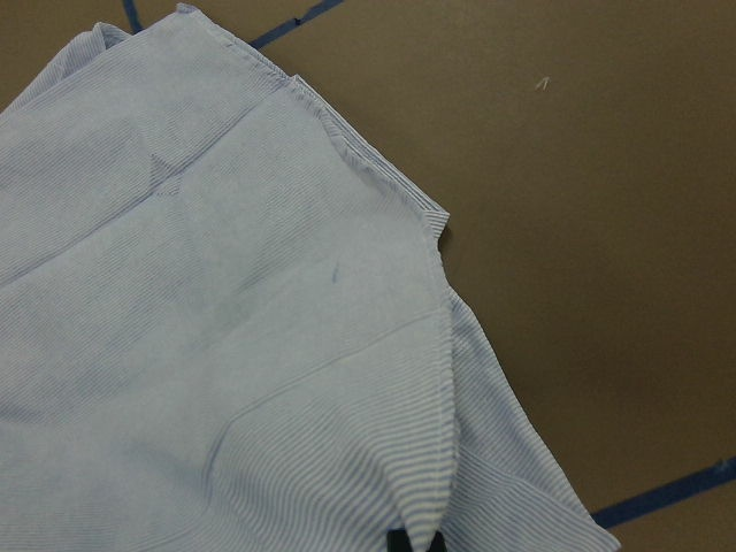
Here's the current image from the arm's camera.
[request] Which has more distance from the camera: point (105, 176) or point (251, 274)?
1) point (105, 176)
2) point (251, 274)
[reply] 1)
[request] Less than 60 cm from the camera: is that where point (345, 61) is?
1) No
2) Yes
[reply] 2)
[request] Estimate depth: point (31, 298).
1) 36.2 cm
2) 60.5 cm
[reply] 1)
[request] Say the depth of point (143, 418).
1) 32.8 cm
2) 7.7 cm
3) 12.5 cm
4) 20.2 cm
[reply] 1)
